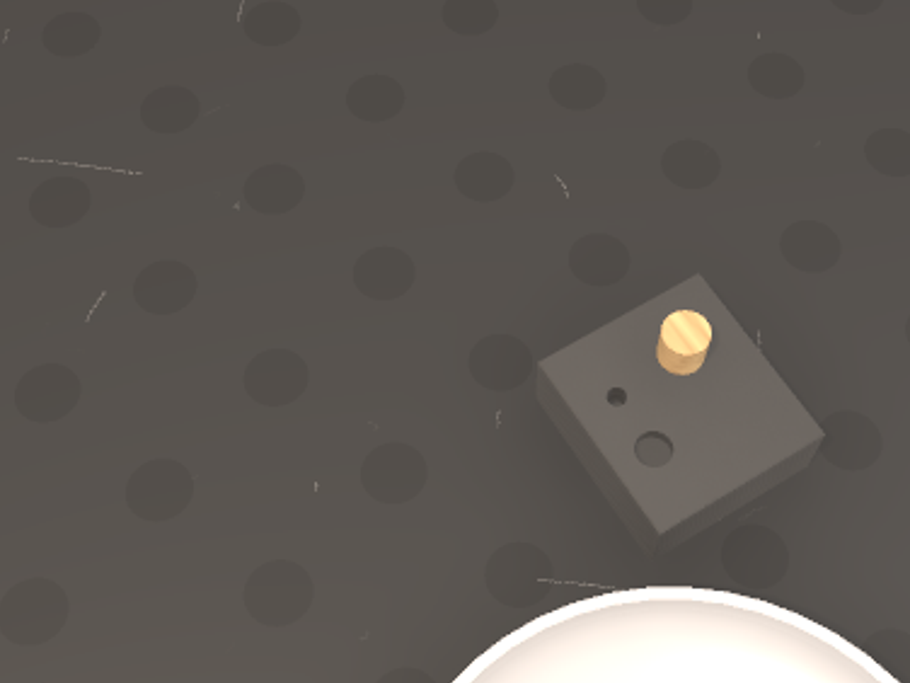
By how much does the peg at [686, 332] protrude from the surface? 1.3 cm
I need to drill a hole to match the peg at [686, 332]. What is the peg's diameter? 1.5 cm
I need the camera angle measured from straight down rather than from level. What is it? 28 degrees
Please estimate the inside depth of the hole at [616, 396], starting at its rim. 0.9 cm
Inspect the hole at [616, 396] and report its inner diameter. 0.6 cm
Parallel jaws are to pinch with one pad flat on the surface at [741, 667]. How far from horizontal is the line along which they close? 64 degrees
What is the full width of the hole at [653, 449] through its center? 1.2 cm
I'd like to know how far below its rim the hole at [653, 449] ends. 0.5 cm
